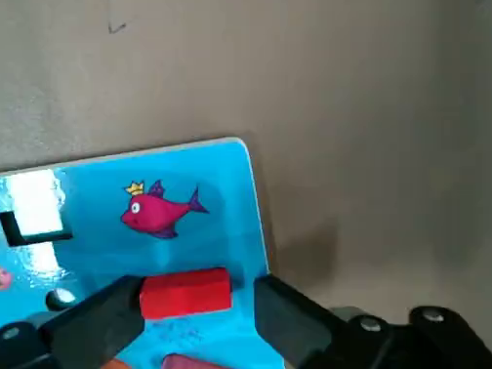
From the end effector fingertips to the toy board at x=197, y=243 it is 2 cm.
